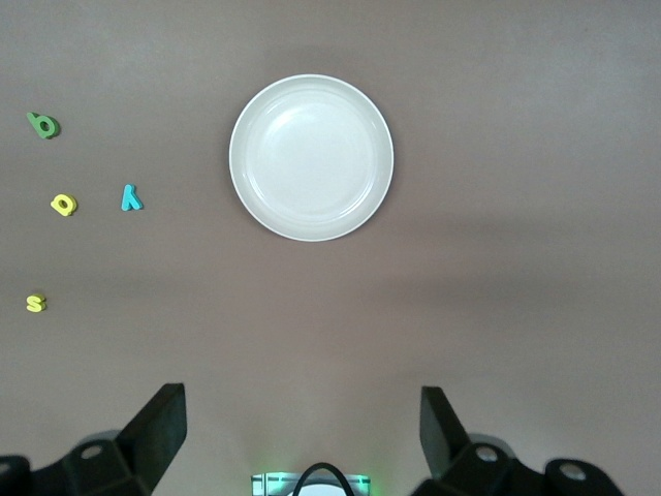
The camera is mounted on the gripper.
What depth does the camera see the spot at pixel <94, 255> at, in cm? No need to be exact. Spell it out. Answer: fifty-four centimetres
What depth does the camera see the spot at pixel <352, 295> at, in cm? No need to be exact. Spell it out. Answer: fifty-six centimetres
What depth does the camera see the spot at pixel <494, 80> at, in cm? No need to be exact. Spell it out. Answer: forty-eight centimetres
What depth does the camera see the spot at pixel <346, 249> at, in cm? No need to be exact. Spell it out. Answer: fifty-four centimetres
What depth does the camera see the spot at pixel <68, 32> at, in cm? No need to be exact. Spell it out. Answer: forty-six centimetres
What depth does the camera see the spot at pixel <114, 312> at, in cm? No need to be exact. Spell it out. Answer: fifty-seven centimetres
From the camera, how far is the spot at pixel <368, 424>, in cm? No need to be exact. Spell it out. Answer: sixty-three centimetres
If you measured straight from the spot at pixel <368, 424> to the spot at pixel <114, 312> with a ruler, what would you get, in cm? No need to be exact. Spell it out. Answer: forty-two centimetres
